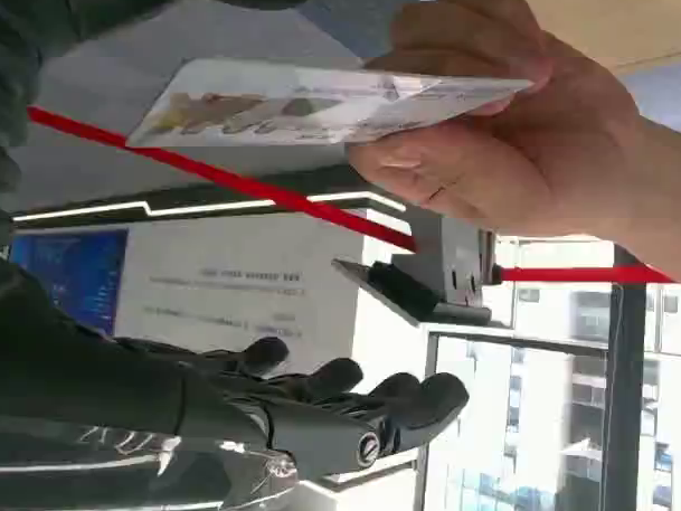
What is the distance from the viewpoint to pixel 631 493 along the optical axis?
2.87 m

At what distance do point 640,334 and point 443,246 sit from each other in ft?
7.92

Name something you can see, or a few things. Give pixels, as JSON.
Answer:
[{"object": "card", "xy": [314, 103]}]

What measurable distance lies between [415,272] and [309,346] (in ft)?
7.42

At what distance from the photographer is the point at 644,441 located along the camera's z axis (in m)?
2.94

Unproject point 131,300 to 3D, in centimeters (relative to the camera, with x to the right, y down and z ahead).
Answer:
(-222.0, 47.5, 512.4)

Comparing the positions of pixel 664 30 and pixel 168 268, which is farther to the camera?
pixel 168 268

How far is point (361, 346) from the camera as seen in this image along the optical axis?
3.20 m

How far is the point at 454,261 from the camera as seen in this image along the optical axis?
1236 mm

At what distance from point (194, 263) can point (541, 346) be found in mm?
3048

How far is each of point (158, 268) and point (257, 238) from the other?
150.6cm

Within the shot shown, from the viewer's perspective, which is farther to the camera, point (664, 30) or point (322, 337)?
point (322, 337)

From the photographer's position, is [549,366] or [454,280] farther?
[549,366]

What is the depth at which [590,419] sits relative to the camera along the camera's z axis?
3162mm

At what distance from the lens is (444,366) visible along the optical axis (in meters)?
3.89

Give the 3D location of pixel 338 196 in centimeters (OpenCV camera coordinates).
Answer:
(-1.6, -42.9, 351.0)

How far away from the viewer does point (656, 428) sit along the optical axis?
9.562ft

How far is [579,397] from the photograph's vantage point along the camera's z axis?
3.23 m
